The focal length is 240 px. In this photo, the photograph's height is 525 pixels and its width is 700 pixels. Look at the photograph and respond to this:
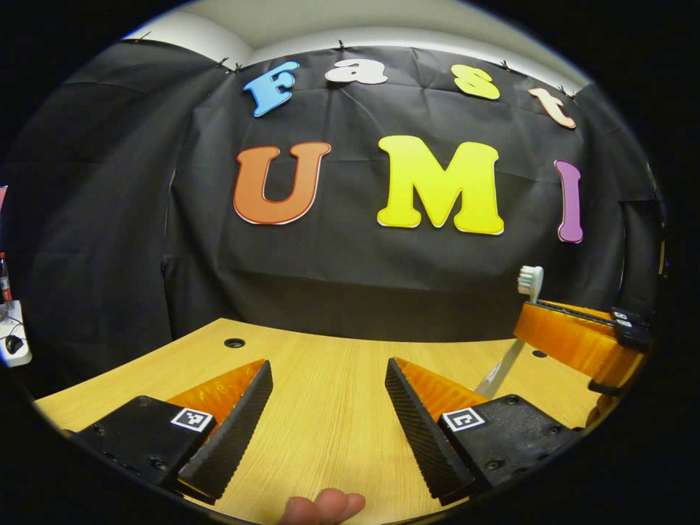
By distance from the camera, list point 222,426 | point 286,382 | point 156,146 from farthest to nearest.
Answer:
point 156,146 → point 286,382 → point 222,426

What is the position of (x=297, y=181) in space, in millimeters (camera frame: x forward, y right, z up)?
(599, -143, 257)

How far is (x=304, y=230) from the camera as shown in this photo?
591 mm

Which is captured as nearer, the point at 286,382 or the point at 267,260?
the point at 286,382

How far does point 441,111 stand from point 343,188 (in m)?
0.431

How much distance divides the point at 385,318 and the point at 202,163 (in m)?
0.746

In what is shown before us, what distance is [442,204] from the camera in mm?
545

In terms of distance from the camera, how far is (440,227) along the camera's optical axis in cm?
55.2

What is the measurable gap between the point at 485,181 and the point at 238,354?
76.6cm

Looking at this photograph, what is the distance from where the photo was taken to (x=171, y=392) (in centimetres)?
22.1

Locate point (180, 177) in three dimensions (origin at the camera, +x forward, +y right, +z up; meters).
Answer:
(0.541, -0.522, 0.309)

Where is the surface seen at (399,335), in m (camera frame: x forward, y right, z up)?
(0.576, 0.132, -0.215)

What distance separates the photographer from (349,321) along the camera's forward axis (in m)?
0.582

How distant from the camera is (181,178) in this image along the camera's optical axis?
541mm

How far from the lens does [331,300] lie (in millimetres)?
584

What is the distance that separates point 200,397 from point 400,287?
52.8 centimetres

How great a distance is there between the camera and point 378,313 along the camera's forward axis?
57.6cm

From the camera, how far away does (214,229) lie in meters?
0.588

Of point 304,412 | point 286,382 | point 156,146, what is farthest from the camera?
point 156,146

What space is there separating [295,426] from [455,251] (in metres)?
0.538

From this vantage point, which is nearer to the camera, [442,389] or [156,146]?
[442,389]

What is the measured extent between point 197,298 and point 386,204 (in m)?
0.637
